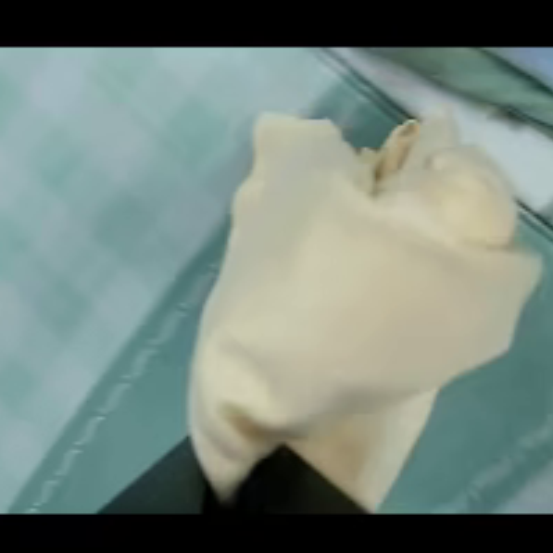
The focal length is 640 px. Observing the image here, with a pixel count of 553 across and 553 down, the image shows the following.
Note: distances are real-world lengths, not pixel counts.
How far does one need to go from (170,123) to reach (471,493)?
31.2cm

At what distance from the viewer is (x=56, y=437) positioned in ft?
1.585

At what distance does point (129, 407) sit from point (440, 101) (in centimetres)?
29.5

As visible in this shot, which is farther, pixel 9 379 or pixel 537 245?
pixel 9 379

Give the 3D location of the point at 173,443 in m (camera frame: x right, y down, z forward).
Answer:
(-0.074, 0.121, 0.452)

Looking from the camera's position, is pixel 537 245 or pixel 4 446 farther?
pixel 4 446

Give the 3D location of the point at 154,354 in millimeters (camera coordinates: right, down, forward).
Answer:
(-89, 57, 456)

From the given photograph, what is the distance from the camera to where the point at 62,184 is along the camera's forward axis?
0.477 metres

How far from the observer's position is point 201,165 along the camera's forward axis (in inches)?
17.43

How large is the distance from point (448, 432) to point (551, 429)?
5.6cm

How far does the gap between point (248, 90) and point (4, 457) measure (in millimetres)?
346

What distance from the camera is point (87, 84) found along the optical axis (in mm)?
468

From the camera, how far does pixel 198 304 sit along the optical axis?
17.46 inches

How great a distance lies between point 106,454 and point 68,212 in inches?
7.35

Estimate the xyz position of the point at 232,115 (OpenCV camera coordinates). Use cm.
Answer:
(-3.0, -10.8, 43.5)

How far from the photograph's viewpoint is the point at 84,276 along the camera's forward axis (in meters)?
0.473

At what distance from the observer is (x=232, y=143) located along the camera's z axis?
0.436 meters

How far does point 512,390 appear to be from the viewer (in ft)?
1.262

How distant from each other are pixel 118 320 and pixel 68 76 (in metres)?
0.185

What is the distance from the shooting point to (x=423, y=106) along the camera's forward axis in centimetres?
39.4
